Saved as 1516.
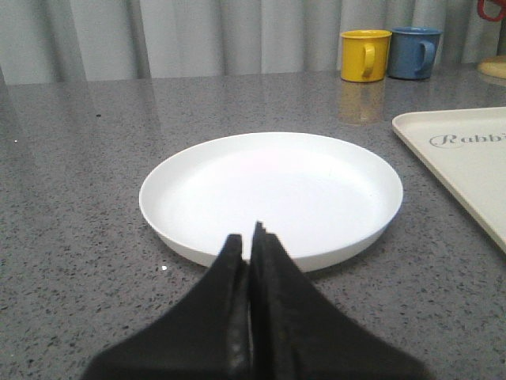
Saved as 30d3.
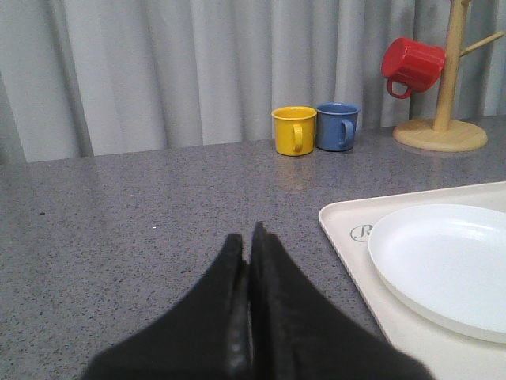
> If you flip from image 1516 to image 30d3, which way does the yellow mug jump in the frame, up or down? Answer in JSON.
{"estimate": "down"}
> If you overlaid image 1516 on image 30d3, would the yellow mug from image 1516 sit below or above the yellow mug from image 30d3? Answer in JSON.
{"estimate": "above"}
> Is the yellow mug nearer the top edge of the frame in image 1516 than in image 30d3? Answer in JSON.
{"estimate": "yes"}
